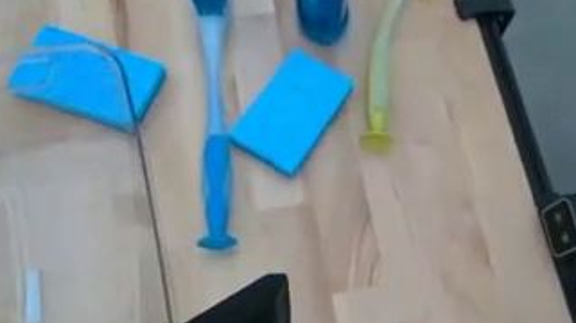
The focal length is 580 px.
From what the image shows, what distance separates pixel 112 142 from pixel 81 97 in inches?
1.68

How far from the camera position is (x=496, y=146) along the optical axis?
51.3 cm

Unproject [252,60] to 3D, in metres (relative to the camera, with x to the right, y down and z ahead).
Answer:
(-0.029, -0.090, 0.543)

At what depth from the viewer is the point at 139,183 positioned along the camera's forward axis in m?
0.495

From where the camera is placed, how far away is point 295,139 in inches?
19.57

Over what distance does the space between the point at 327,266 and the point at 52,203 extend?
0.218 meters

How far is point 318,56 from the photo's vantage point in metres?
0.546

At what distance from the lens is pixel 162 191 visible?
1.615 feet

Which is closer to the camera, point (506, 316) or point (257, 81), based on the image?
point (506, 316)

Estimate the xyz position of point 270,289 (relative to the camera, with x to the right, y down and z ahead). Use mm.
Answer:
(-3, 21, 98)

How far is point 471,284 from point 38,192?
13.84 inches

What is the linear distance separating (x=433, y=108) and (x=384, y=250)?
0.145 meters

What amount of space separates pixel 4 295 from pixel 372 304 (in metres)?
0.271

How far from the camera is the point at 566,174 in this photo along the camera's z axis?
1.404 m

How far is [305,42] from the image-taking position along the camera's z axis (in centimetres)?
55.3

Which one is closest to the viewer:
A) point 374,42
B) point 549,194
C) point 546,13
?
point 549,194

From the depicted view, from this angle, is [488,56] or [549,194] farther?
[488,56]

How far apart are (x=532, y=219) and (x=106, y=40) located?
1.328ft

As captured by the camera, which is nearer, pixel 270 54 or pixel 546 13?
pixel 270 54

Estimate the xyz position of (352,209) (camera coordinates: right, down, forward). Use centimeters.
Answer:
(5.6, 4.0, 48.7)

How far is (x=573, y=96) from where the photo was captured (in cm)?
149.7

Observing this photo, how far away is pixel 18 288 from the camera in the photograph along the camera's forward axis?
46.1cm

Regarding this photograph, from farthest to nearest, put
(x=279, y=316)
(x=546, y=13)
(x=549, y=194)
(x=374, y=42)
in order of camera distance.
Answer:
1. (x=546, y=13)
2. (x=374, y=42)
3. (x=549, y=194)
4. (x=279, y=316)
